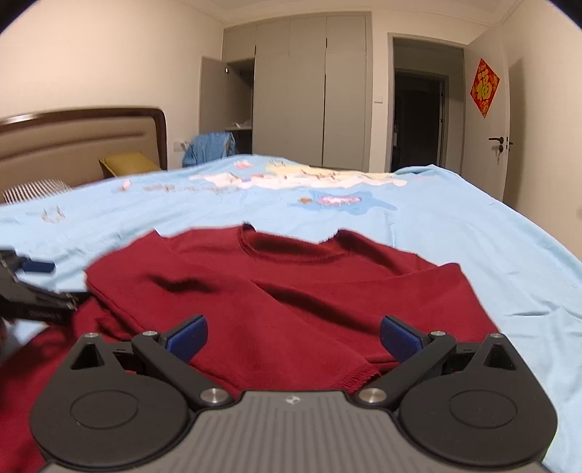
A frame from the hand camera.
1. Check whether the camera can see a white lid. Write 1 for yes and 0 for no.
0
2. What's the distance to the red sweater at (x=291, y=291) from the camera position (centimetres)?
24.7 centimetres.
